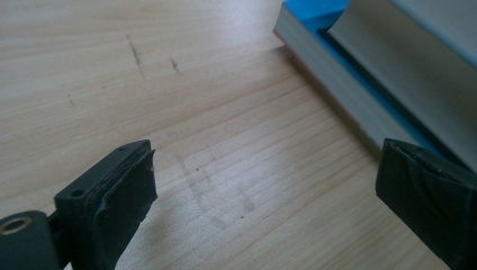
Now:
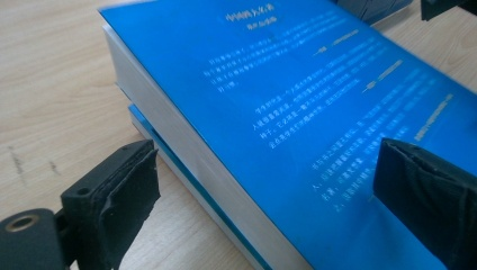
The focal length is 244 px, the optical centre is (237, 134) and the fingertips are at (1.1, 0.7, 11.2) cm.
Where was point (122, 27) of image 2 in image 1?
out of view
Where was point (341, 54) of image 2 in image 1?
out of view
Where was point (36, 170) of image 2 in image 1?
[156, 64]
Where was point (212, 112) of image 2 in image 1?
out of view
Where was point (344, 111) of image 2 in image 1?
out of view
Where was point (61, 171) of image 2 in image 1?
[183, 71]
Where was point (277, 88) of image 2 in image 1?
out of view
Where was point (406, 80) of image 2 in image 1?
out of view
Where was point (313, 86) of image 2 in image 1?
out of view
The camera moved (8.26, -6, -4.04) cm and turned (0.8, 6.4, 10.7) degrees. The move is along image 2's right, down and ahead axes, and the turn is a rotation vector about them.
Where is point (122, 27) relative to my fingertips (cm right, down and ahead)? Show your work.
In image 1: out of view, so can't triangulate
Estimated depth ≈ 13.1 cm
Right of the camera = (x - centre x) × depth / focal length = (122 - 237) × 13.1 / 244 = -6.2 cm
Down from the camera = (y - centre y) × depth / focal length = (27 - 134) × 13.1 / 244 = -5.7 cm
From the fingertips = (right, down, depth) - fingertips = (-6.2, -5.7, 13.1) - (1.1, 0.7, 11.2) = (-7.3, -6.4, 1.9) cm
Between the fingers? no
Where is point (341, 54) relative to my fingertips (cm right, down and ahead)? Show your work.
In image 1: out of view, so can't triangulate
Estimated depth ≈ 15.8 cm
Right of the camera = (x - centre x) × depth / focal length = (341 - 237) × 15.8 / 244 = 6.7 cm
Down from the camera = (y - centre y) × depth / focal length = (54 - 134) × 15.8 / 244 = -5.2 cm
From the fingertips = (right, down, depth) - fingertips = (6.7, -5.2, 15.8) - (1.1, 0.7, 11.2) = (5.6, -5.9, 4.6) cm
Between the fingers? no
